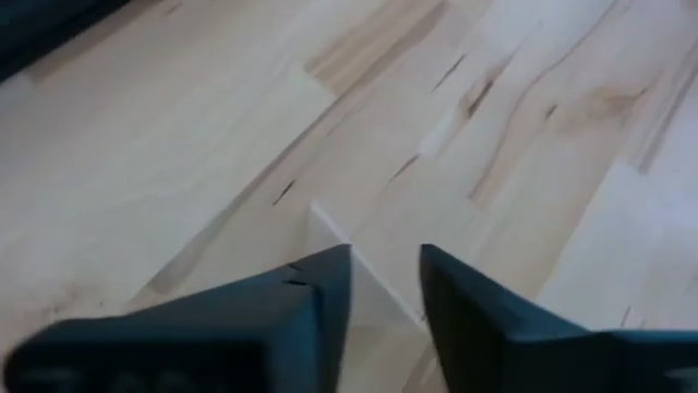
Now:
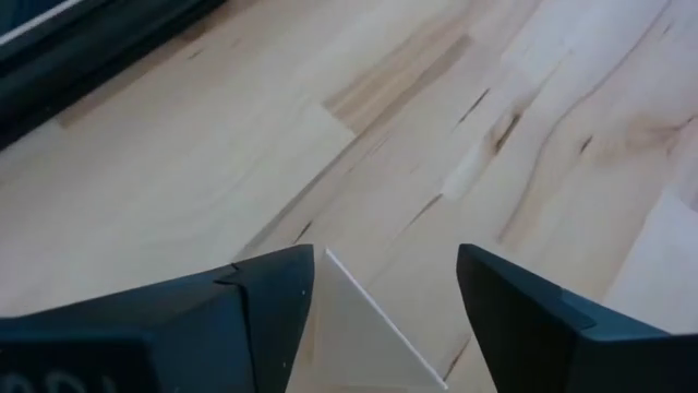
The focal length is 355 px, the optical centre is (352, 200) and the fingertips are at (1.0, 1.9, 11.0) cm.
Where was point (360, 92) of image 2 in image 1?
[340, 55]
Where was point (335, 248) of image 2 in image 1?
[321, 203]
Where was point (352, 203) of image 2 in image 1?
[335, 162]
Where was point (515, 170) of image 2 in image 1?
[486, 134]
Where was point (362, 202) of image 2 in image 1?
[344, 161]
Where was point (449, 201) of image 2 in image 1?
[426, 161]
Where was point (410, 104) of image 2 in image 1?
[389, 68]
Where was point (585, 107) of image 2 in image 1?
[552, 76]
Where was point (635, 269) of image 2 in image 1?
[587, 228]
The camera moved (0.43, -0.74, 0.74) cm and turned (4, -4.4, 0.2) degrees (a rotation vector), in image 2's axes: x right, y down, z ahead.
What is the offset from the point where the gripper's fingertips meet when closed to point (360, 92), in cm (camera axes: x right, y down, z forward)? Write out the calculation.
Match in image 1: (340, 55)
Lens distortion: small
Corrected for the turn = (340, 55) rotated by (-4, 4.4, -0.2) degrees = (367, 83)
Parallax in y = 83 − 92 = -9 px, too small to triangulate
Depth by eye ≈ 17.2 cm
Right of the camera = (x − centre x) × depth ÷ focal length = (360 − 352) × 17.2 ÷ 355 = 0.4 cm
Down from the camera = (y − centre y) × depth ÷ focal length = (92 − 200) × 17.2 ÷ 355 = -5.2 cm
From the fingertips = (right, down, depth) − fingertips = (0.4, -5.2, 17.2) − (1.0, 1.9, 11.0) = (-0.6, -7.1, 6.2) cm
Between the fingers? no
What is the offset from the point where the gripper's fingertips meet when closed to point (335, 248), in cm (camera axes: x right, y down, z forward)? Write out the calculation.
Match in image 1: (321, 203)
Lens distortion: small
Corrected for the turn = (321, 203) rotated by (-4, 4.4, -0.2) degrees = (348, 228)
Parallax in y = 228 − 248 = -20 px
Pixels from centre = 228 − 200 = 28 px
Depth = (focal length × move down − pixels from centre × move ahead) ÷ parallax = (355 × (-0.74) − 28 × 0.74) ÷ (-20) = (-262.7 − 20.72) ÷ (-20) = -283.42 ÷ (-20) = 14.2 cm
Right of the camera = (x − centre x) × depth ÷ focal length = (335 − 352) × 14.2 ÷ 355 = -0.7 cm
Down from the camera = (y − centre y) × depth ÷ focal length = (248 − 200) × 14.2 ÷ 355 = 1.9 cm
From the fingertips = (right, down, depth) − fingertips = (-0.7, 1.9, 14.2) − (1.0, 1.9, 11.0) = (-1.7, 0.0, 3.2) cm
Between the fingers? no
